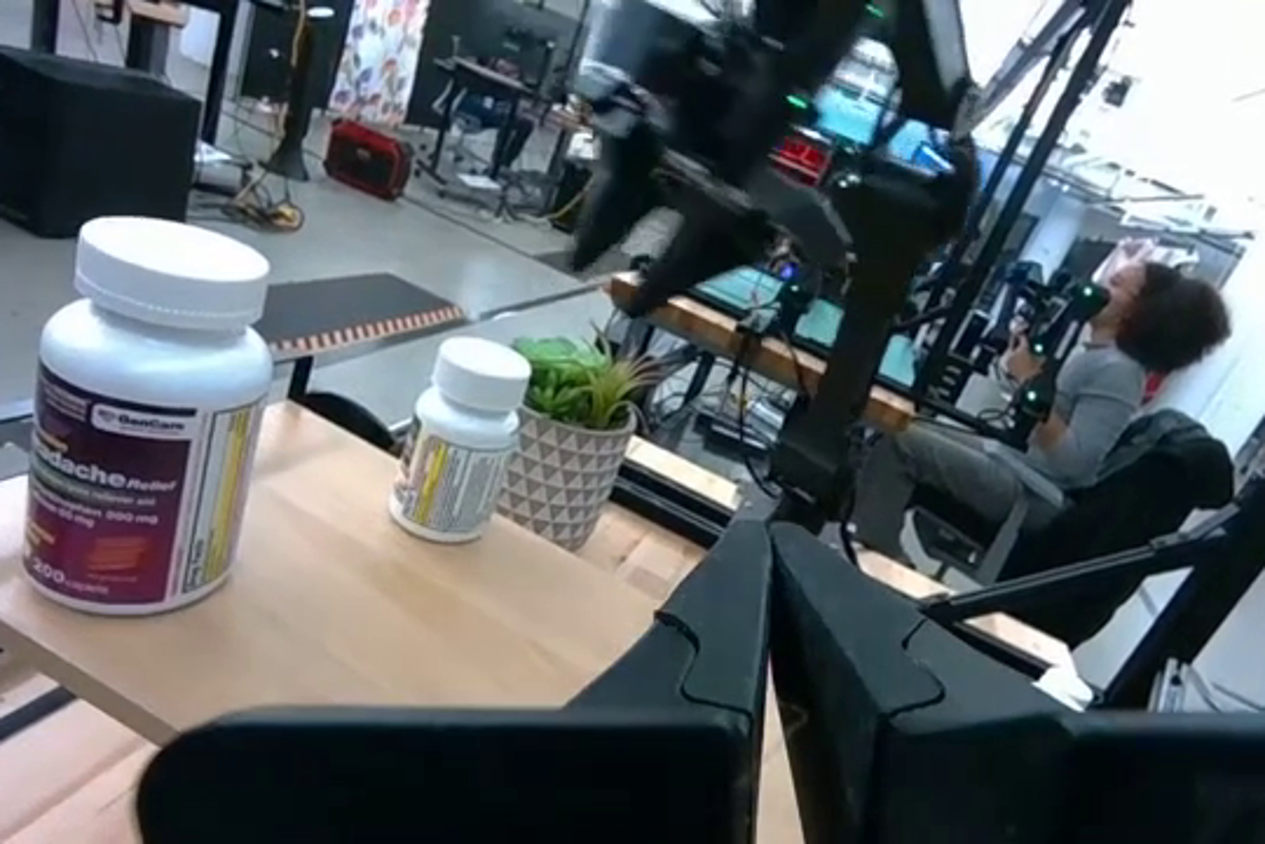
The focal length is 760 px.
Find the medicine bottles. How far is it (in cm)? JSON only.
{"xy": [137, 420], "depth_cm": 23.7}
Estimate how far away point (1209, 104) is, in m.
4.37
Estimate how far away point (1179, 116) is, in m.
4.44
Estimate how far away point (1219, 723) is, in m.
0.04
